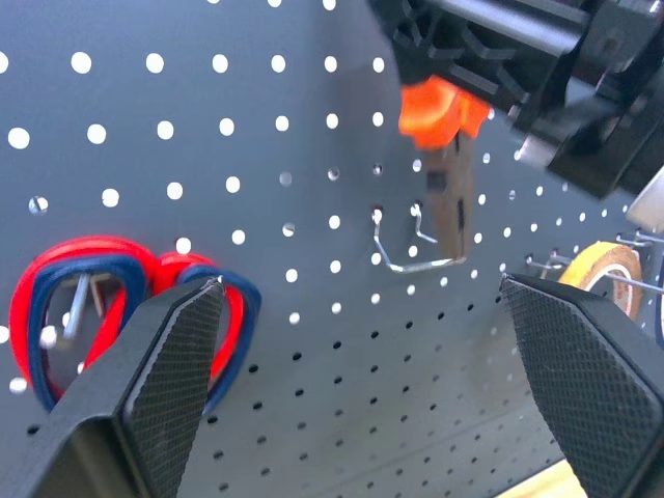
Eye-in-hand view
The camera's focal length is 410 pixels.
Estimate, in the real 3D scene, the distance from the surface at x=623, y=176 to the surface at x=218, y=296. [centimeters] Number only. 11.2
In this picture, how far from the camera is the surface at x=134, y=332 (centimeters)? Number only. 7.3
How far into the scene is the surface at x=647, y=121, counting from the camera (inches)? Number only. 3.9
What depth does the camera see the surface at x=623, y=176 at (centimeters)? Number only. 11.0
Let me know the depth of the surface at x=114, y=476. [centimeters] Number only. 5.9
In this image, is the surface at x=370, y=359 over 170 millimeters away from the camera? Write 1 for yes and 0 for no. 1
